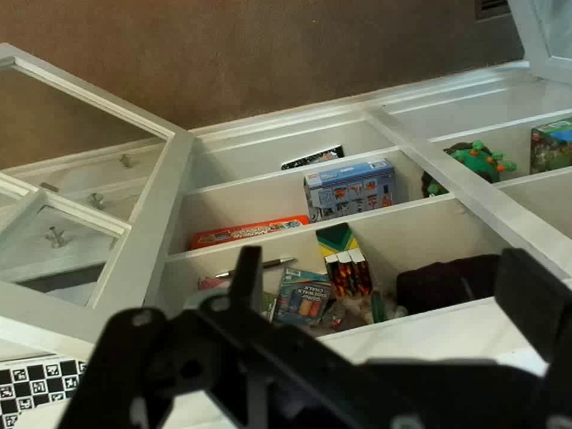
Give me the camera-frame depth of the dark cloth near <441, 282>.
29.4 in.

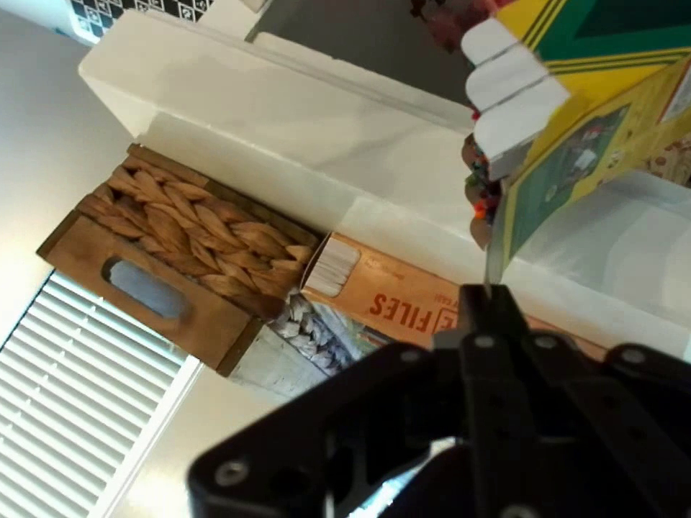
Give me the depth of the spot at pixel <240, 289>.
15.3 in.

